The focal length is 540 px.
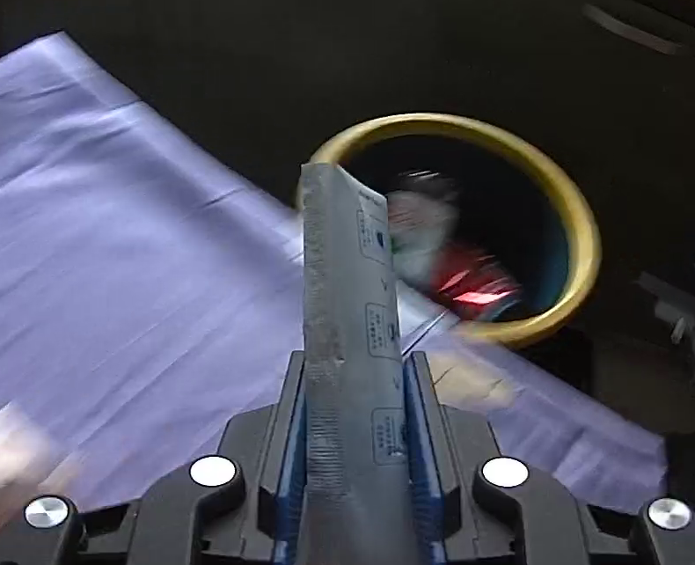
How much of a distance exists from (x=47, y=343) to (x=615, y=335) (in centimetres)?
112.7

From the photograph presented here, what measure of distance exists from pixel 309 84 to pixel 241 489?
0.794 metres

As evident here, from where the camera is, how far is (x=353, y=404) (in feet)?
0.357

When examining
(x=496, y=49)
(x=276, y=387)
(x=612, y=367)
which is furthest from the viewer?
(x=612, y=367)

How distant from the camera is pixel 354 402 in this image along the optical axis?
109 millimetres

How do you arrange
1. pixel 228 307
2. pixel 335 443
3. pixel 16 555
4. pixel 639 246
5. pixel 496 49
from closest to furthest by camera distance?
pixel 16 555 < pixel 335 443 < pixel 228 307 < pixel 496 49 < pixel 639 246

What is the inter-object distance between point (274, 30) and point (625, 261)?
2.393ft

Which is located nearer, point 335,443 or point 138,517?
point 138,517

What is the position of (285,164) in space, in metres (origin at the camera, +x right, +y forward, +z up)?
(-0.112, 0.949, 0.211)

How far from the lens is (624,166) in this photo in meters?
0.745

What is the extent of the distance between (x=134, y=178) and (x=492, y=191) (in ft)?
1.069

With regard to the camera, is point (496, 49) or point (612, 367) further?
point (612, 367)

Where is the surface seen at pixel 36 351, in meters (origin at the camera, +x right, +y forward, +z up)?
(-0.163, 0.249, -0.039)

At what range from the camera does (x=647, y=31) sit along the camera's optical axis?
56.7 cm

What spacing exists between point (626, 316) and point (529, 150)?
2.373 feet

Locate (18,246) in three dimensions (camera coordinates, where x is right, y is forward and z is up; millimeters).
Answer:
(-199, 284, 18)

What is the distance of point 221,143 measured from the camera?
949 mm

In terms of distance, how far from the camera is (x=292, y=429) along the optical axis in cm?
9.8

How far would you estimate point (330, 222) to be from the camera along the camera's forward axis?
0.401ft

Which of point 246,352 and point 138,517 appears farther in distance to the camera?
point 246,352

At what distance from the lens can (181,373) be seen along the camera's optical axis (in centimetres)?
25.7

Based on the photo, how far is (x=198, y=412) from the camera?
0.247m
